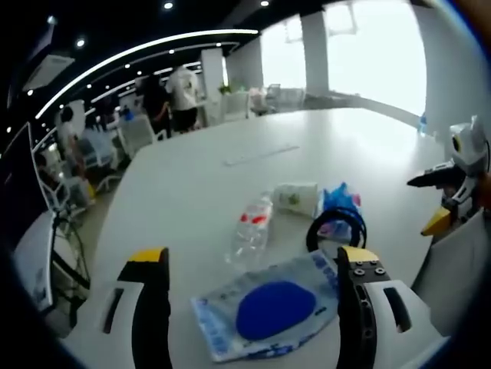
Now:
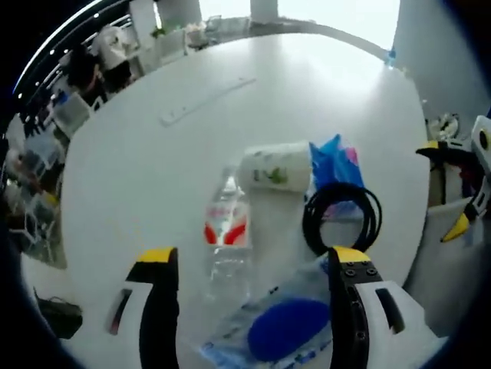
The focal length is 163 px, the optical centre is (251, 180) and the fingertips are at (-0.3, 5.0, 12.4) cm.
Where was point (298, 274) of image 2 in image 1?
[294, 260]
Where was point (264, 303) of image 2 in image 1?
[263, 275]
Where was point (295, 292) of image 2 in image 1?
[290, 275]
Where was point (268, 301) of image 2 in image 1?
[267, 275]
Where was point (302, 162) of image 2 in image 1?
[310, 191]
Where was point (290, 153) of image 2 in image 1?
[304, 186]
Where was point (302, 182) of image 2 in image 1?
[309, 206]
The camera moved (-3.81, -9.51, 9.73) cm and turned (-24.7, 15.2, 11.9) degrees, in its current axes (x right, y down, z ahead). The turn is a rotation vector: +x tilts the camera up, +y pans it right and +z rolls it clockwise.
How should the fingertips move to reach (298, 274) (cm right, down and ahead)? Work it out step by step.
Match in image 1: (294, 260)
Lens distortion: large, but it mostly cancels out here
Without the rotation = (294, 260) rotated by (24.7, -15.2, -11.9) degrees = (254, 178)
Shift in y = 178 − 274 = -96 px
Pixels from centre = 178 − 180 = -2 px
Depth = (focal length × move down − pixels from centre × move ahead) ÷ shift = (163 × (-9.51) − (-2) × 9.73) ÷ (-96) = (-1550.13 − (-19.46)) ÷ (-96) = -1530.67 ÷ (-96) = 15.9 cm
Right of the camera ≈ 5.4 cm
Down from the camera ≈ 10.8 cm
From the fingertips = (right, down, depth) − fingertips = (5.4, 10.8, 15.9) − (-0.3, 5.0, 12.4) = (5.7, 5.8, 3.5) cm
Between the fingers? no
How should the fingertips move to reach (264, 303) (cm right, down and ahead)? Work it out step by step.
Match in image 1: (263, 275)
Lens distortion: too large to triangulate
Depth ≈ 13.9 cm
Right of the camera ≈ 1.3 cm
Down from the camera ≈ 13.3 cm
From the fingertips = (right, down, depth) − fingertips = (1.3, 13.3, 13.9) − (-0.3, 5.0, 12.4) = (1.6, 8.3, 1.5) cm
Between the fingers? no
